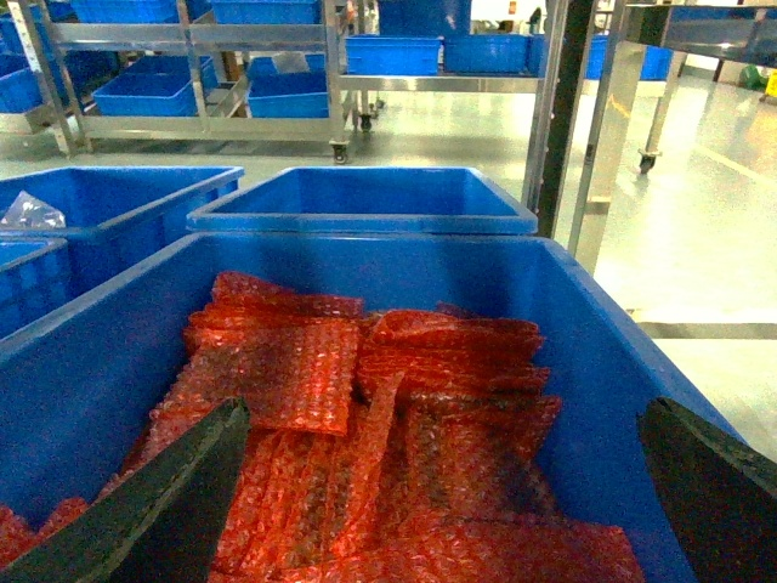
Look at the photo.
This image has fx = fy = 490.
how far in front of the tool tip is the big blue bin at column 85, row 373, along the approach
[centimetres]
15.4 cm
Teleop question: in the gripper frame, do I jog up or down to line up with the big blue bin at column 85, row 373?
down
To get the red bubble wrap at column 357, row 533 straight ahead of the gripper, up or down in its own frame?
down
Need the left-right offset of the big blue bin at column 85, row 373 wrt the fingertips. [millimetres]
left 204 mm
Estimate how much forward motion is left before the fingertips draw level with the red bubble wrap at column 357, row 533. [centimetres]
7.0 cm
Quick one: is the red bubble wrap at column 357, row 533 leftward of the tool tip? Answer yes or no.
yes
